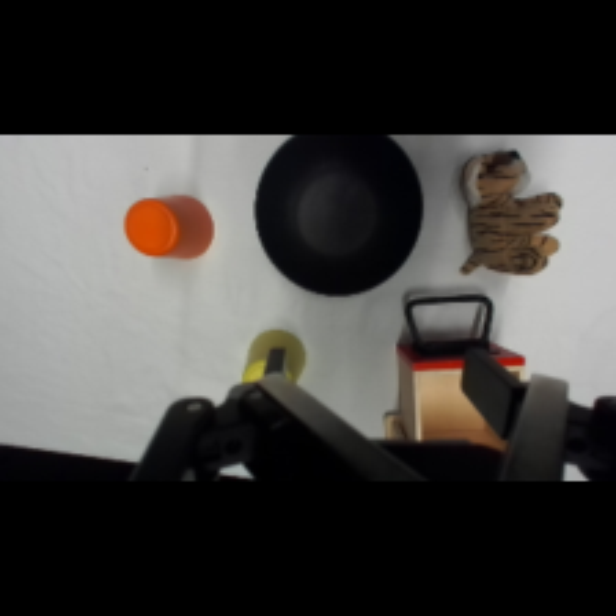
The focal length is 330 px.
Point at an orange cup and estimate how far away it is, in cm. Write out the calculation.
Location: (174, 226)
Endpoints: (125, 226), (213, 226)
Apparent size = 213 − 125 = 88 px
Physical size ≈ 9.7 cm
Depth = focal length × physical size / apparent size = 330 × 9.7 / 88 = 36.4 cm
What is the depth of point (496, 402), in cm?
12.3
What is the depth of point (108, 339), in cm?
45.9
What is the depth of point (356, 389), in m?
0.462
